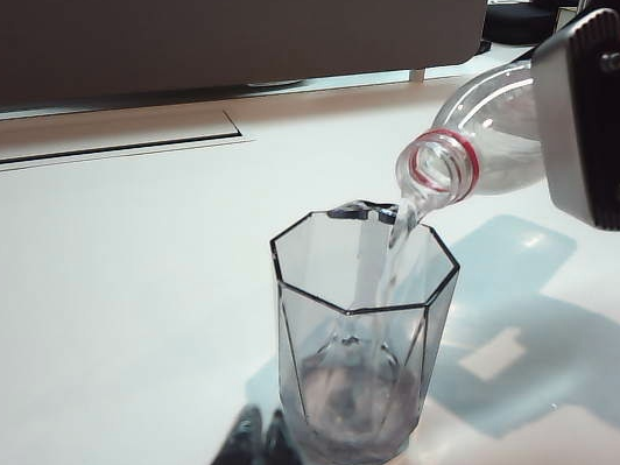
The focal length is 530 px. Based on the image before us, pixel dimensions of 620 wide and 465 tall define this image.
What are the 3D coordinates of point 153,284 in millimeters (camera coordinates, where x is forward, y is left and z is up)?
(372, 109, -37)

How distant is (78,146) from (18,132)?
0.295 ft

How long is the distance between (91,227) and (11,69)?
0.290m

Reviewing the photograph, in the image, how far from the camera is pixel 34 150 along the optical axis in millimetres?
566

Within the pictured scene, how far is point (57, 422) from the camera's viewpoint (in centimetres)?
27.6

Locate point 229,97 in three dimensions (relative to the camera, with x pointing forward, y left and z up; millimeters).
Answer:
(728, 112, 187)

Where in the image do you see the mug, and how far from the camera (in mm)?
[363, 333], 204 mm

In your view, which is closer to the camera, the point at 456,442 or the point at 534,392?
the point at 456,442

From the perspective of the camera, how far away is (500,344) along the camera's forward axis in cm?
32.6

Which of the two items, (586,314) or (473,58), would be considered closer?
(586,314)

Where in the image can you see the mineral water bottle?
[476,147]

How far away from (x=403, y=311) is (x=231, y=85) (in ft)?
1.865

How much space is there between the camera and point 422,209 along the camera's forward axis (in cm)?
24.5

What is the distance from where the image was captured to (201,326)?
33.7 cm

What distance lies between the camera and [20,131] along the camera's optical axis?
61.1 centimetres

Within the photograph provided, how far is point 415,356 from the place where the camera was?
8.50 inches

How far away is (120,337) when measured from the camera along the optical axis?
0.329m

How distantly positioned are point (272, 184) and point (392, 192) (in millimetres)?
114

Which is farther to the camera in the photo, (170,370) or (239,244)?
(239,244)
